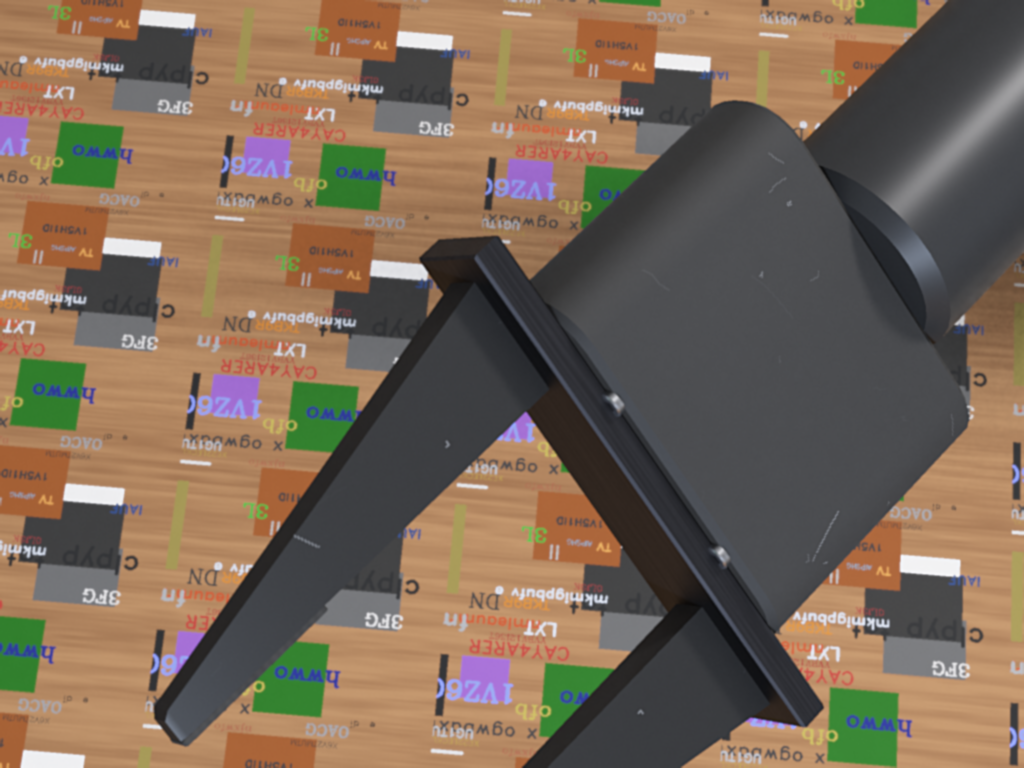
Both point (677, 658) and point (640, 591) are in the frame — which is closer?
point (677, 658)

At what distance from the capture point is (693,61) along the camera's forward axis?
1.795m

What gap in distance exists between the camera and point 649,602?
1646 millimetres

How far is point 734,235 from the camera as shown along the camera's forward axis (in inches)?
19.63

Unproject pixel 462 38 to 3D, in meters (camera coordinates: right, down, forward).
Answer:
(-0.030, -0.212, 1.798)

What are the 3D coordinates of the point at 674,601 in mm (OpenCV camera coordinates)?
(28, 38, 513)

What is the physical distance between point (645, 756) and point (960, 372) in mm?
1236

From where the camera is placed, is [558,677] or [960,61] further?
[558,677]

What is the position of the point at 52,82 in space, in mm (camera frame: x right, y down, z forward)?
(-279, -183, 1778)

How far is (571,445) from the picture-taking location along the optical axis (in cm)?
49.9

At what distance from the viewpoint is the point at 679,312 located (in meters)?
0.493

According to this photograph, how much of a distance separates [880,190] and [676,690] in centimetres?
9.4

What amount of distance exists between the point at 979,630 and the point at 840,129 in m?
1.156

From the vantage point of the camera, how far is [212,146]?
176.2cm

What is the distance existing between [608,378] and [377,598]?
3.825 ft

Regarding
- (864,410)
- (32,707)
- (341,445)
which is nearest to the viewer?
(341,445)

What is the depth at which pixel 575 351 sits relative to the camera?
485mm

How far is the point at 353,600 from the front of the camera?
164.2 centimetres

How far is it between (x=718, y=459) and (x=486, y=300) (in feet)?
0.162

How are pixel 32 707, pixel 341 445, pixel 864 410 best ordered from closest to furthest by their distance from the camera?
1. pixel 341 445
2. pixel 864 410
3. pixel 32 707

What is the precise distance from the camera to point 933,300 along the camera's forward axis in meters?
0.515

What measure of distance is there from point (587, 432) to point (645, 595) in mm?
1164
